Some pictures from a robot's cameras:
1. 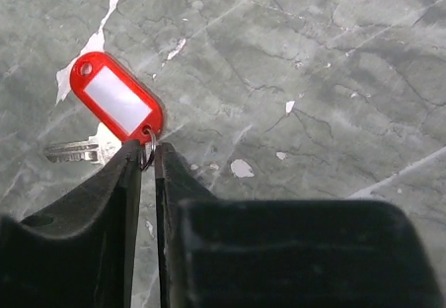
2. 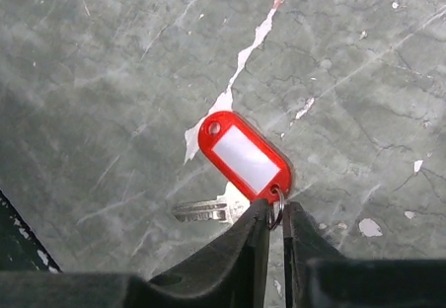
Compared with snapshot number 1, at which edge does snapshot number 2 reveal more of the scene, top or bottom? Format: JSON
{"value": "top"}
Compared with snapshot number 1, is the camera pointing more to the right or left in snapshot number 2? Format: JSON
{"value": "left"}
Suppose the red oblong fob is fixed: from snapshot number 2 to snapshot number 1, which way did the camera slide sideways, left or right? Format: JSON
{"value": "right"}
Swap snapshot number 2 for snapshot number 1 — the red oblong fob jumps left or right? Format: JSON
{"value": "left"}
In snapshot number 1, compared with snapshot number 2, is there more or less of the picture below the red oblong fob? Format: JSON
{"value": "more"}
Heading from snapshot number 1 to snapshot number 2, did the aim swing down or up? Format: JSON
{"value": "up"}
